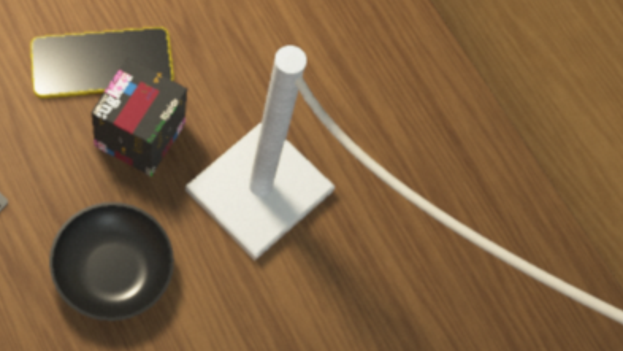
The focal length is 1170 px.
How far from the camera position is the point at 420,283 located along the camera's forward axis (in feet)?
3.866

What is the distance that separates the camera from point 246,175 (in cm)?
118.3

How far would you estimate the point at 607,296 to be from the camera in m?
1.199

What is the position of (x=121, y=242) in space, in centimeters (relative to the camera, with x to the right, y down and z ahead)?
(-18.8, 6.6, 114.9)

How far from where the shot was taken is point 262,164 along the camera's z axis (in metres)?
1.106

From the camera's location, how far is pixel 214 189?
1.173m

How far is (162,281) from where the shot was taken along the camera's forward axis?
3.686 ft

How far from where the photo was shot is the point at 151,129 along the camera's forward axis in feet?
3.668

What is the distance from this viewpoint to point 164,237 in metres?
1.135

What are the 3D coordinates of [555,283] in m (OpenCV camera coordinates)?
(0.171, 0.077, 0.864)

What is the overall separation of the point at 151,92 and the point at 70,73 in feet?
0.412

